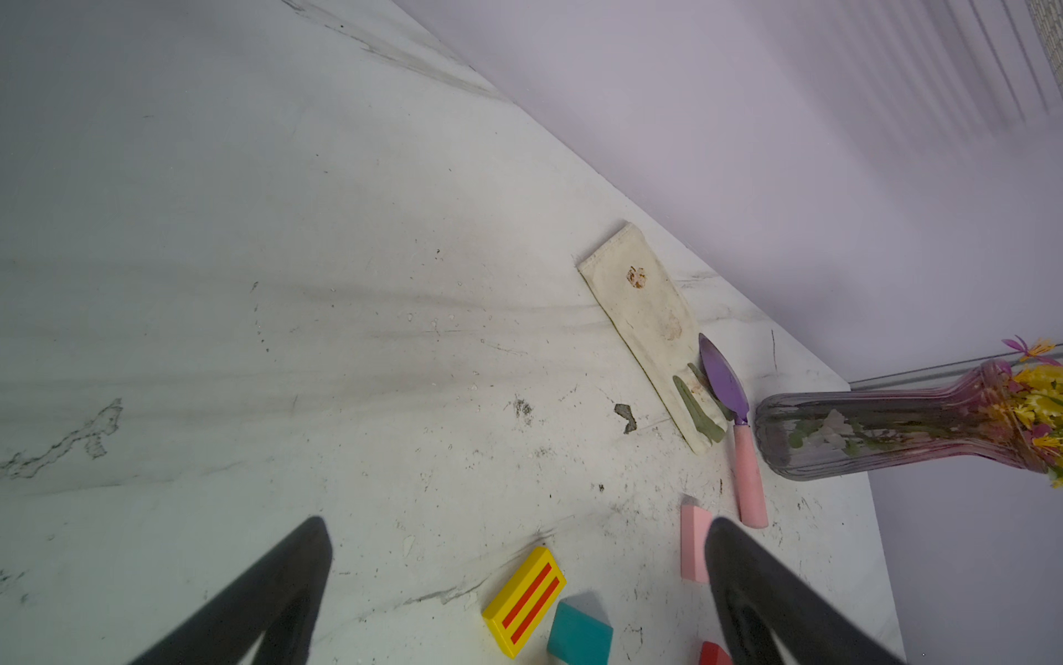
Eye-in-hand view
**Question:** With x increasing to the right across the image, is the x-coordinate of the striped block at (518, 608) less than that of the thick pink handle?
a: yes
b: no
**Answer:** a

**Question:** Leave the rightmost of the two items and take the other. Which one gets taken, the green block at (581, 638) or the thick pink handle?
a: the thick pink handle
b: the green block
**Answer:** b

**Question:** Which would a lidar pulse from the camera bounce back from sooner: the thick pink handle or the green block at (581, 638)?
a: the thick pink handle
b: the green block
**Answer:** b

**Question:** If this image loads line by line from the bottom up, which of the thick pink handle or the striped block at (518, 608) appears on screen first?
a: the striped block
b: the thick pink handle
**Answer:** a

**Question:** If the gripper ignored the item closer to the image's top edge, which of the green block at (581, 638) or the thick pink handle would it pick?
a: the green block
b: the thick pink handle
**Answer:** a

**Question:** In a camera frame with z pointing forward, is the z-offset from the thick pink handle to the striped block at (518, 608) positive or negative?
a: positive
b: negative
**Answer:** b

